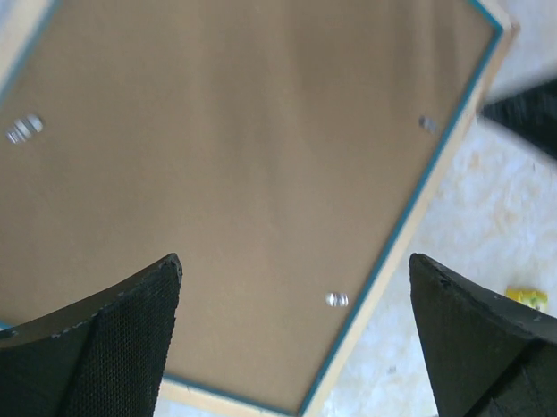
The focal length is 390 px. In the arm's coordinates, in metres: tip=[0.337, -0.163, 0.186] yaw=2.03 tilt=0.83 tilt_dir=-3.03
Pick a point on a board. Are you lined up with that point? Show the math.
Board: at (206, 153)
Where the gripper would land if lowered straight down: (219, 218)
Error right in the image ≈ -0.011 m
Error up in the image ≈ 0.051 m
Image right, in the arm's axes = (cos(yaw), sin(yaw)) = (cos(2.03), sin(2.03)) = (-0.443, 0.896)
Image up, in the arm's axes = (-sin(yaw), cos(yaw)) = (-0.896, -0.443)
Move = error right × image right + error up × image up = -0.011 × (-0.443, 0.896) + 0.051 × (-0.896, -0.443) = (-0.041, -0.032) m
Goal = tip + move = (0.337, -0.163) + (-0.041, -0.032) = (0.296, -0.195) m
Distance to move = √((-0.041)² + (-0.032)²) = 0.052 m
Lined up (within 0.02 m)? 0.052 ≥ 0.02, so no
